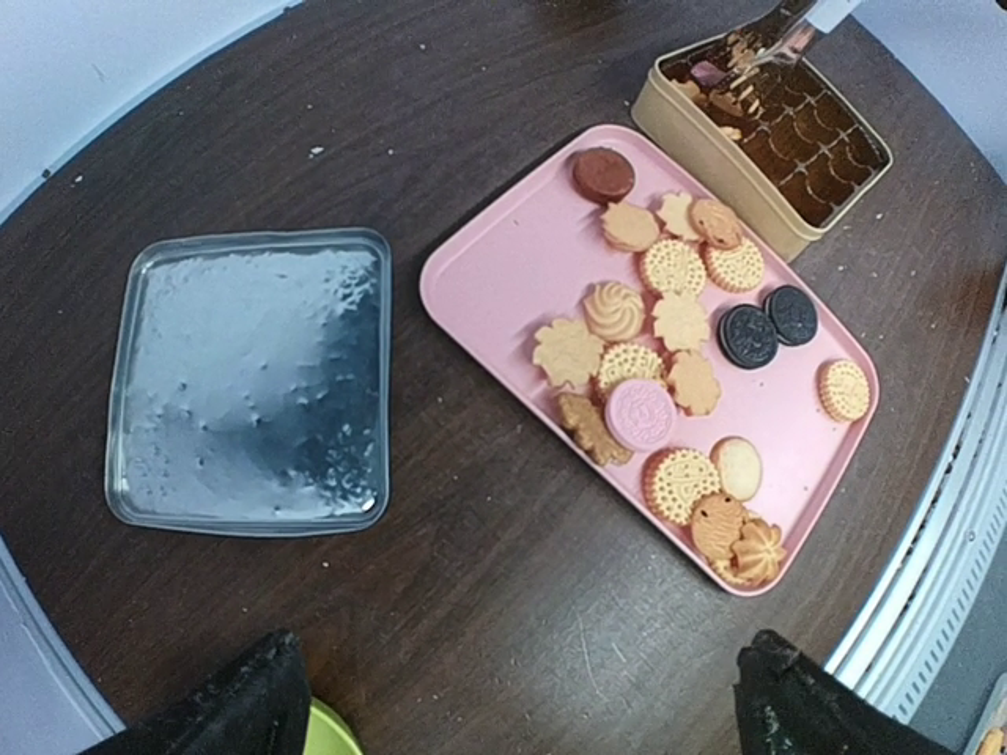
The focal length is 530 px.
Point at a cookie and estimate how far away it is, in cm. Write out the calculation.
Pixel: (666, 334)
Edge pixels: (678, 295), (682, 349)
Size in pixels = sqrt((682 - 678)^2 + (349 - 295)^2) = 54 px
True size: about 3.5 cm
Depth = focal length * true size / size in pixels = 530 * 3.5 / 54 = 34.4 cm
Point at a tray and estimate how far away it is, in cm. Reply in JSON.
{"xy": [504, 283], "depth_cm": 33.2}
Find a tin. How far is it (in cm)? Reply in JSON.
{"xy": [693, 134], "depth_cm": 34.8}
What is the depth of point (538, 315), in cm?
33.0
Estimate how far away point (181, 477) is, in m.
0.272
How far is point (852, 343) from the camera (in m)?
0.357
